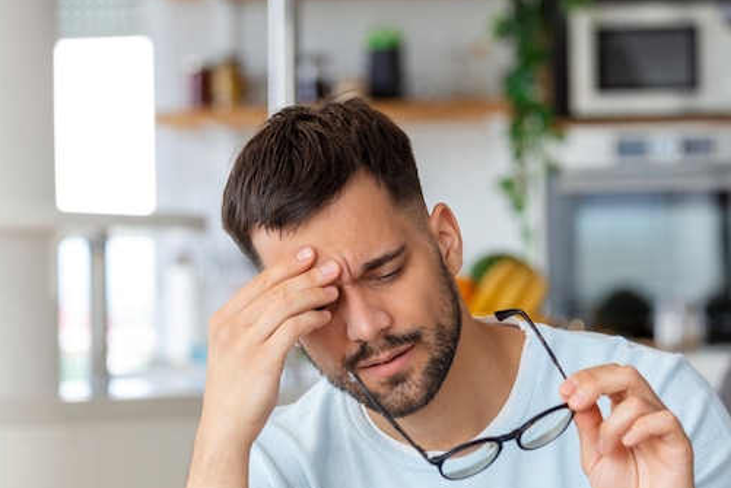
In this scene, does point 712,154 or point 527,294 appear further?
point 712,154

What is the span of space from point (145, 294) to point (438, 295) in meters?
3.79

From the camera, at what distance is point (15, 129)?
205 centimetres

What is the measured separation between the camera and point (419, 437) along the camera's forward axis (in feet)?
5.12

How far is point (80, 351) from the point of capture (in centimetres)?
550

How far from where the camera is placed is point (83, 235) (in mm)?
2281

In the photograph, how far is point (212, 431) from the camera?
4.82ft

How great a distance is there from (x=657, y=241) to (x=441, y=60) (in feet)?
3.62

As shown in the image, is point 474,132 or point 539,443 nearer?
point 539,443

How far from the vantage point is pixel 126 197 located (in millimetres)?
5212

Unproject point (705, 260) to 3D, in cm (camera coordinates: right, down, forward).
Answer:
(115, 6, 452)

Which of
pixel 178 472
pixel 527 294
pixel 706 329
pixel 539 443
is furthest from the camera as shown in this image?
pixel 706 329

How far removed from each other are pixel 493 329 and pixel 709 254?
10.0 feet

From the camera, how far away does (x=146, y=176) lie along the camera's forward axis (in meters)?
5.19

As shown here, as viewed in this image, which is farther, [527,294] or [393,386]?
[527,294]

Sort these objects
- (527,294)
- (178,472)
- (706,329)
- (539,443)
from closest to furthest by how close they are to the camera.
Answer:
(539,443)
(178,472)
(527,294)
(706,329)

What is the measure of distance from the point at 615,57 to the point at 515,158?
0.48m

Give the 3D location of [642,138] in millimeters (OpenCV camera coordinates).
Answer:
(946, -361, 4577)

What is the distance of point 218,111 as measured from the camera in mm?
4888

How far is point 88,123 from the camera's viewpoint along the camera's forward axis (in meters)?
5.23

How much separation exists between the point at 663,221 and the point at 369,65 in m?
1.20

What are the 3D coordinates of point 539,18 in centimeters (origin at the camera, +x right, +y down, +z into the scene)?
(59, -77, 459)

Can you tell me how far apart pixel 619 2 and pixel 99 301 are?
281 centimetres
